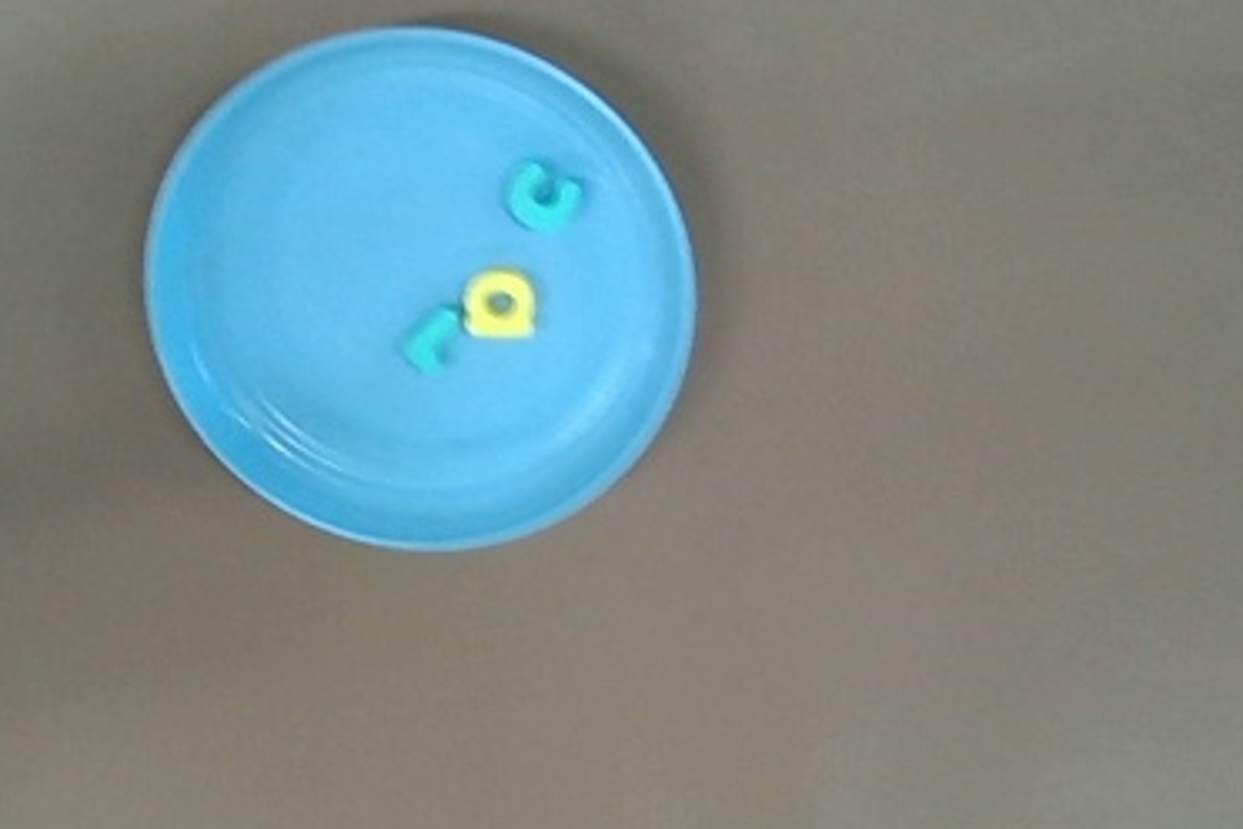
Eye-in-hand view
the blue plate how wide
No need to be exact.
Answer: 8 inches
What's the distance to the blue plate from the camera position? No need to be exact.
Answer: 18 inches
